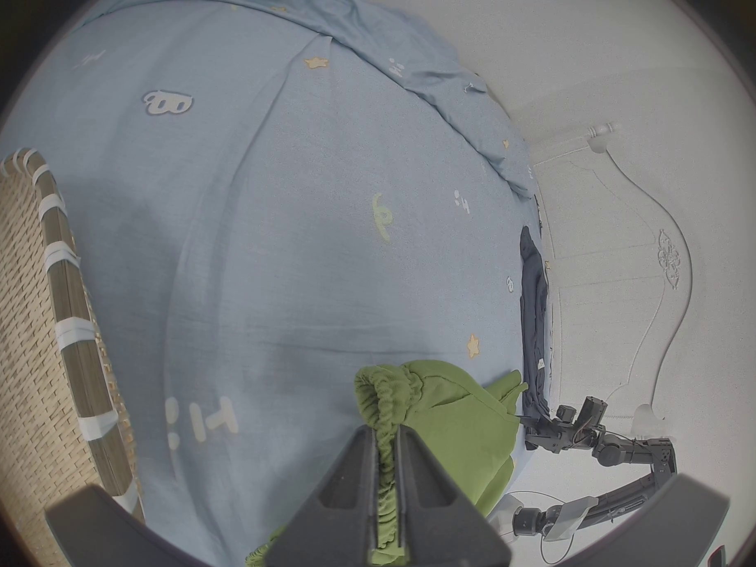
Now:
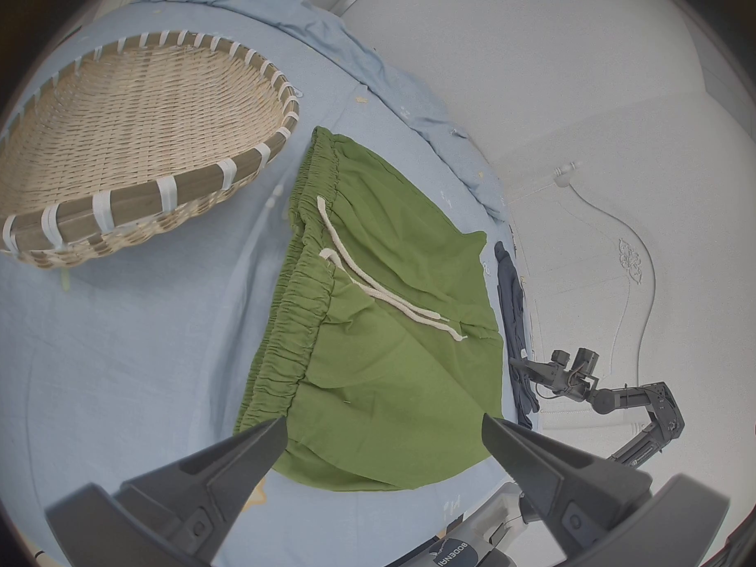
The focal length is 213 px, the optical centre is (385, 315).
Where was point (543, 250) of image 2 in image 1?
[572, 230]
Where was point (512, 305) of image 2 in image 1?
[534, 312]
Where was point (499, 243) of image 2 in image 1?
[525, 230]
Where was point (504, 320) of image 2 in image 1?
[523, 339]
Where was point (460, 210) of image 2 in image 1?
[480, 208]
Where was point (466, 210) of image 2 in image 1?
[488, 204]
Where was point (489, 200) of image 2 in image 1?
[515, 175]
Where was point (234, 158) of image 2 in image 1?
moved
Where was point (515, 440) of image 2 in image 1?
on the gripper
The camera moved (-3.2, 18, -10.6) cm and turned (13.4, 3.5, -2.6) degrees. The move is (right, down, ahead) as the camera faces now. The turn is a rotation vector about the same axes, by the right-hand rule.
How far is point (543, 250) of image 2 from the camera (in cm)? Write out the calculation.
Same point in image 1: (572, 230)
Lens distortion: too large to triangulate
Depth by eye ≈ 93.5 cm
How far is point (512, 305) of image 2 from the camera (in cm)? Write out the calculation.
Same point in image 1: (534, 312)
Lens distortion: too large to triangulate
Depth by eye ≈ 67.6 cm
